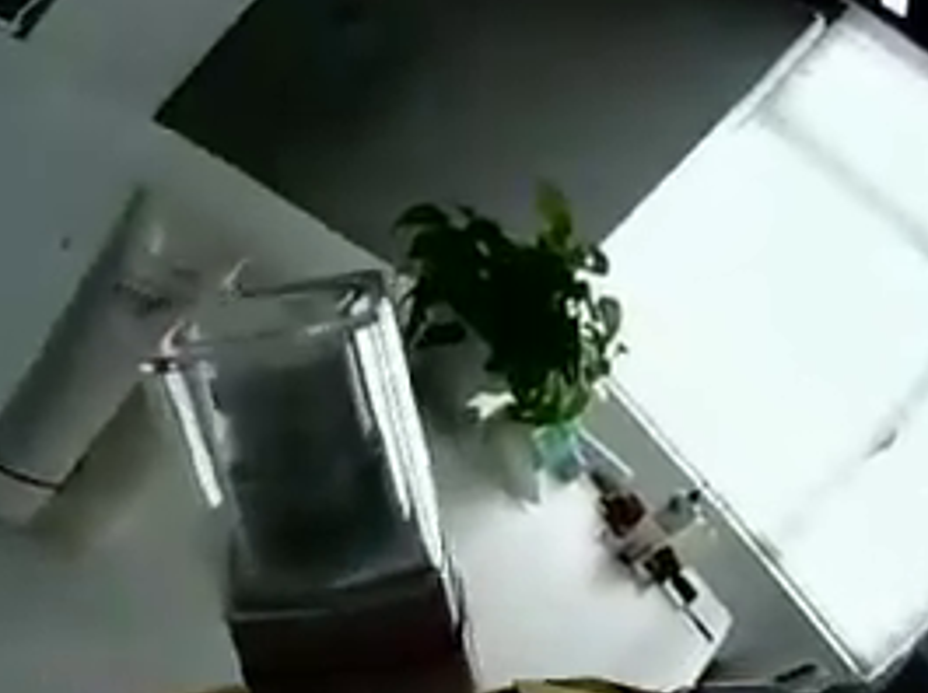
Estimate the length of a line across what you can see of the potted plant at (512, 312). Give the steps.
Real size ≈ 37.1 cm
Edges: (500, 225), (535, 467)
Size in pixels = √((535 − 500)² + (467 − 225)²) = 245 px
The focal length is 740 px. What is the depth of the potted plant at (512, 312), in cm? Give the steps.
Distance = focal length × real size / size in pixels = 740 × 37.1 / 245 = 112.1 cm
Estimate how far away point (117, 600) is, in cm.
34.0
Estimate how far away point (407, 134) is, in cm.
307.3
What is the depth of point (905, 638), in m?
1.79
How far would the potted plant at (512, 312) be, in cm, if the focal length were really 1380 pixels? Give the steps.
Distance = focal length × real size / size in pixels = 1380 × 37.1 / 245 = 209.0 cm
